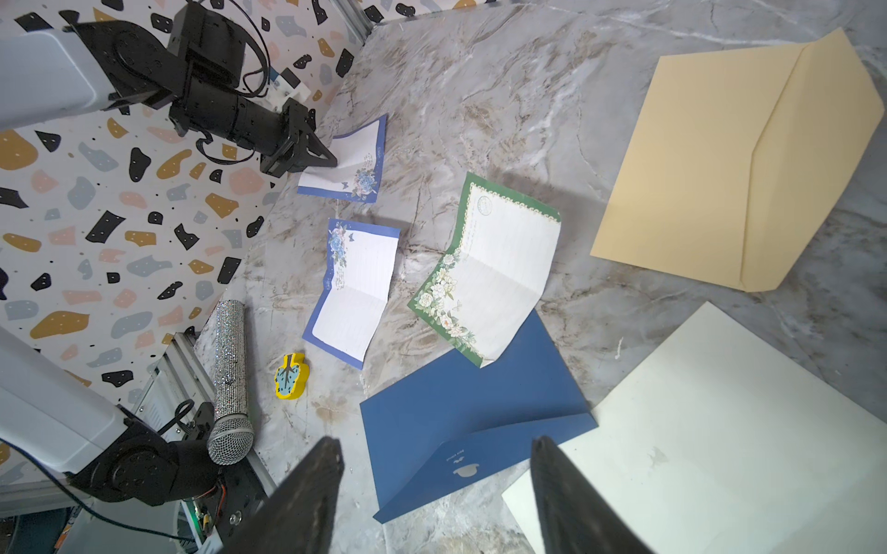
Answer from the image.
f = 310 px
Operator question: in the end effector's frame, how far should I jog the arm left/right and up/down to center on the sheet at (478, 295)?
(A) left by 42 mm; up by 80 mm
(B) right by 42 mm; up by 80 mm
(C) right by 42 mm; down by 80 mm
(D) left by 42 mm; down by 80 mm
C
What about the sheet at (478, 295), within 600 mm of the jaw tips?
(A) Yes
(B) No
A
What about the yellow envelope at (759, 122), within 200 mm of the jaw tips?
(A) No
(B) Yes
A
